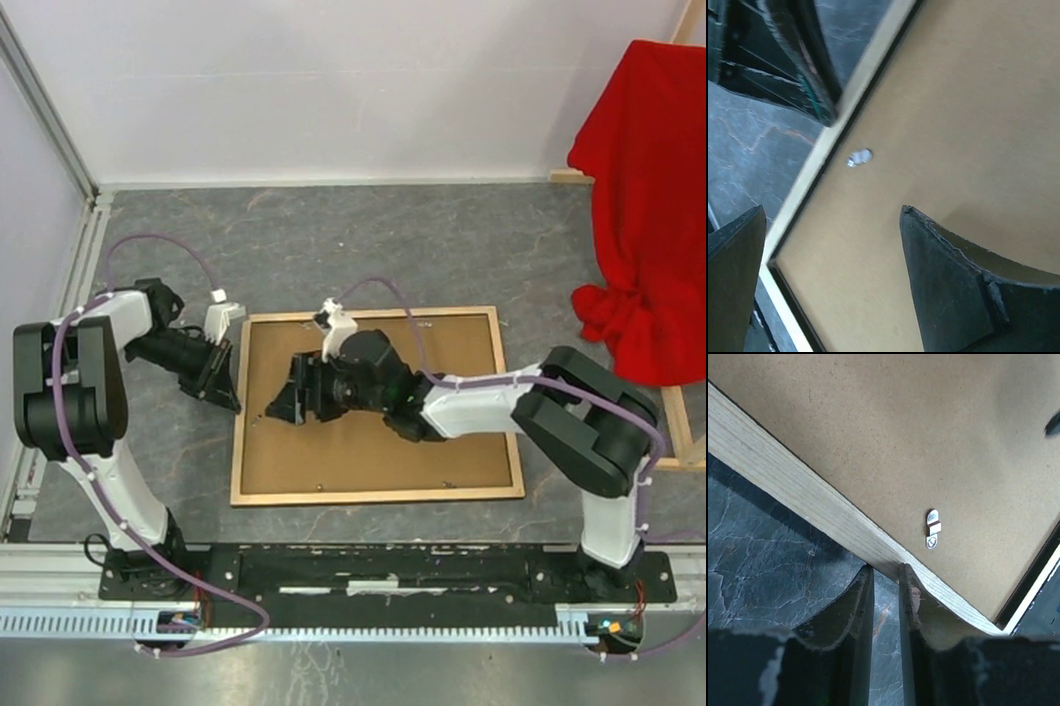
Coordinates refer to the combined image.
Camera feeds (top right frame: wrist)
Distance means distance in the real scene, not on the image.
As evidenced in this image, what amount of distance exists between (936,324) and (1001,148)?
100 millimetres

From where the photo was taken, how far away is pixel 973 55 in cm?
17.5

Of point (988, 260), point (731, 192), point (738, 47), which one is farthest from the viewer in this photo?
point (731, 192)

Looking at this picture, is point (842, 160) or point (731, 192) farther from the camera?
point (731, 192)

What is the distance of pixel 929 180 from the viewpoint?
0.608ft

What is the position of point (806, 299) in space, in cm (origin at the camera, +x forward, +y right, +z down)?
(23.7, -6.0, 9.5)

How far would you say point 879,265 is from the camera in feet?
0.657

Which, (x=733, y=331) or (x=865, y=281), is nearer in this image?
(x=733, y=331)

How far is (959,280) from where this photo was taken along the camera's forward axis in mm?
83

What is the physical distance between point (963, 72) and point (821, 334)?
19.7 cm

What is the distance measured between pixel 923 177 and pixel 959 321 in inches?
4.35

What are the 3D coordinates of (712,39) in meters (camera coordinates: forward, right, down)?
(0.160, -0.093, -0.074)

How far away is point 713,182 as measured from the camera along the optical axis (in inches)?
14.13

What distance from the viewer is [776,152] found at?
287 millimetres

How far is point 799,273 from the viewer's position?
244 mm

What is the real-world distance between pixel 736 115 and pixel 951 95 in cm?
25.6

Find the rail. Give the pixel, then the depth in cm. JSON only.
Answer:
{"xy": [859, 80], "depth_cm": 20.6}

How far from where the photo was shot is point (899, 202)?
0.639 feet
